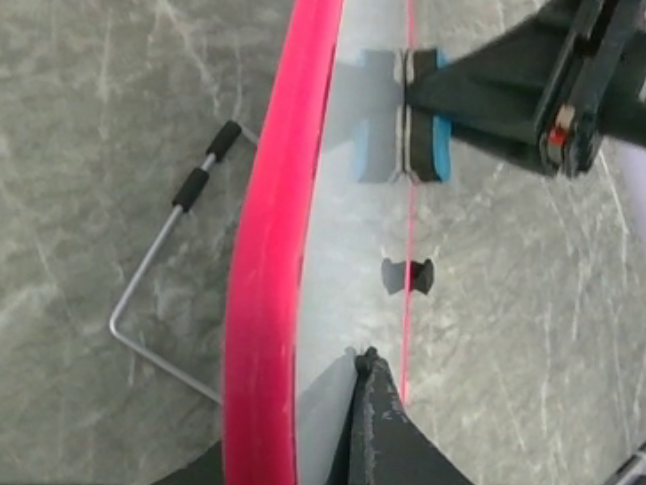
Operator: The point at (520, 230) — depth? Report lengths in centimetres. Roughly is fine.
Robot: 62 centimetres
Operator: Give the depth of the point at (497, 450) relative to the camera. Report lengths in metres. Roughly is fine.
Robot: 0.54 metres
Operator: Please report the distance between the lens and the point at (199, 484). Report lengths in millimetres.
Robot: 80 millimetres
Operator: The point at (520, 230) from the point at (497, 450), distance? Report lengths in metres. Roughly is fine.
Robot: 0.20 metres
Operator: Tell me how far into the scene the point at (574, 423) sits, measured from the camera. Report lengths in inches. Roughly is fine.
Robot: 24 inches
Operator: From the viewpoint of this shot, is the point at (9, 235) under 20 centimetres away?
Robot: No
